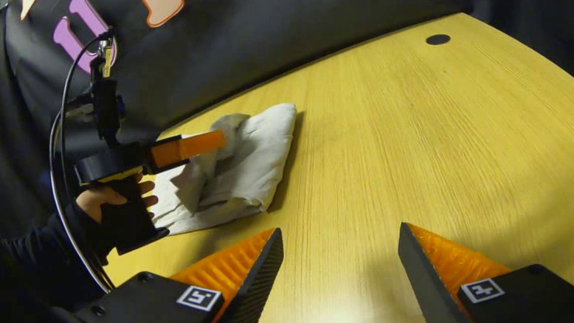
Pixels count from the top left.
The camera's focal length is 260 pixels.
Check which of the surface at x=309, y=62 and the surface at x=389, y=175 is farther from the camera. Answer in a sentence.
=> The surface at x=309, y=62 is the farther one.
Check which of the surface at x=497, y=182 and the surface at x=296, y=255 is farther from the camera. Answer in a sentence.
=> The surface at x=296, y=255 is the farther one.
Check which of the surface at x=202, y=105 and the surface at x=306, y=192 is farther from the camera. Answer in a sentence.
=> The surface at x=202, y=105 is the farther one.
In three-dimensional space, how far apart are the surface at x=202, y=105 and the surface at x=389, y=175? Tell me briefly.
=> Close to 66.2cm.
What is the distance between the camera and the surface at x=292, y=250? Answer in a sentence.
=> I'd estimate 28.3cm.
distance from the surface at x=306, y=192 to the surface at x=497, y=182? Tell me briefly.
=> Approximately 23.5cm.
